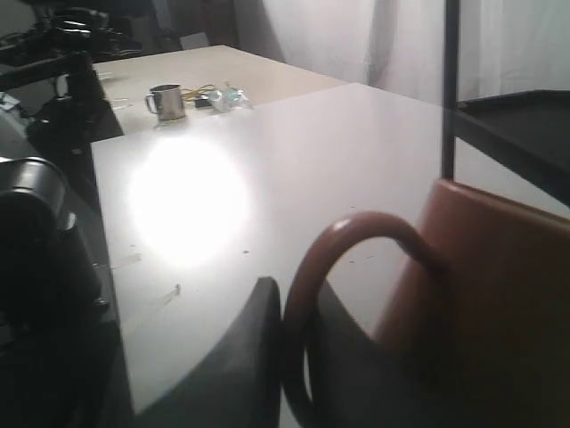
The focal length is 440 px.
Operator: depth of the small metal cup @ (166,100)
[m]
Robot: roughly 1.2 m
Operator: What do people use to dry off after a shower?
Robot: A towel
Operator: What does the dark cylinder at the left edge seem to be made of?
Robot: It looks like shiny dark metal or plastic.
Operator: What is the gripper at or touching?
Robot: A reddish-brown curved handle
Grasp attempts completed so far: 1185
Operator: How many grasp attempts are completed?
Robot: 1185 grasp attempts have been completed.
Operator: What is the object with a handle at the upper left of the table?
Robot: It is a metal cup.
